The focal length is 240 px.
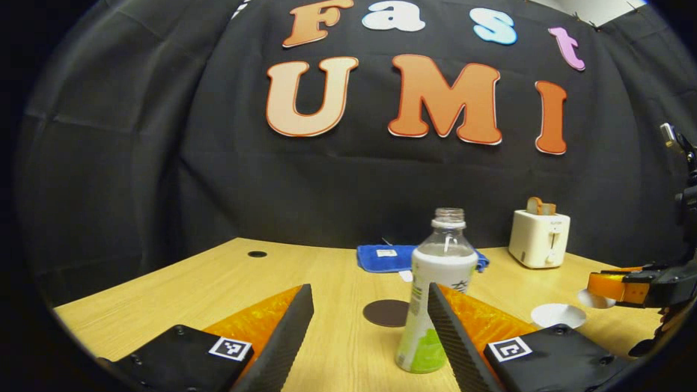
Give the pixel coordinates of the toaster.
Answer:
(540, 238)

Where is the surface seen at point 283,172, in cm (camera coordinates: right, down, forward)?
(-22.6, -9.0, 80.2)

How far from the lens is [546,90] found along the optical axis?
0.64 metres

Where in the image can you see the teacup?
(560, 314)

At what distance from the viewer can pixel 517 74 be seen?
0.64m

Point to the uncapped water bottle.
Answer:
(421, 316)

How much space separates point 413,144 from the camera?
2.332 feet

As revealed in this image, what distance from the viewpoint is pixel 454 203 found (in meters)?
0.72

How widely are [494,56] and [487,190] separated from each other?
1.969ft

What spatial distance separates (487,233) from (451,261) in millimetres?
678

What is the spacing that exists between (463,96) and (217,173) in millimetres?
937

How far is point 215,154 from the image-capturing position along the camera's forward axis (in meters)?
0.81

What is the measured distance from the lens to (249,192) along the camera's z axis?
819mm

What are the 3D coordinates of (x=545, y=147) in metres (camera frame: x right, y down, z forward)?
(0.751, -0.204, 0.672)

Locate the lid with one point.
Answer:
(594, 299)

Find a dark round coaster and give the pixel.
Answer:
[385, 313]

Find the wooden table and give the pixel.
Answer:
(339, 391)

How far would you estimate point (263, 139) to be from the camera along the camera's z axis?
2.623 ft

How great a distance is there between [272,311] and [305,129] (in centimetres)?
74.9

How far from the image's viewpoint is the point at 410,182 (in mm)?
735
